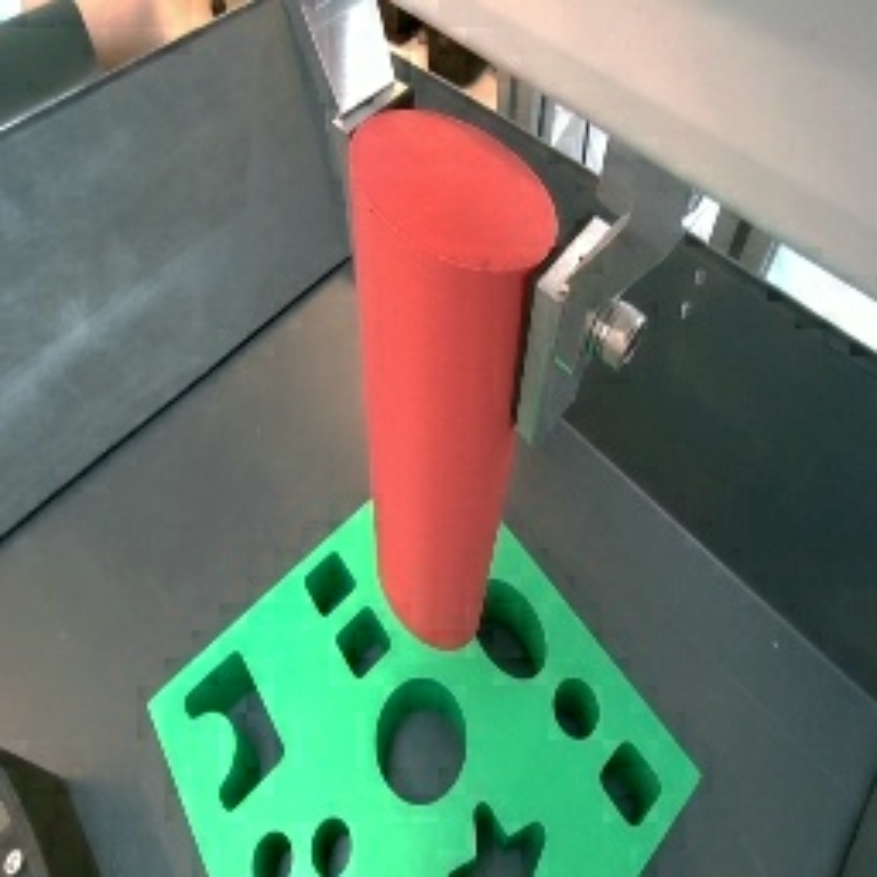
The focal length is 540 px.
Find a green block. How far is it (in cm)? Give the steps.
Location: (566, 769)
Edges: (162, 690), (632, 690)
Apparent span = 632 - 162 = 470 px
Actual span ≈ 28.2 cm
Depth = focal length · actual span / apparent span = 540 · 28.2 / 470 = 32.4 cm
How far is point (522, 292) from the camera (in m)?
0.111
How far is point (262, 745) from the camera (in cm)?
35.5
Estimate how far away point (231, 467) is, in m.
0.460
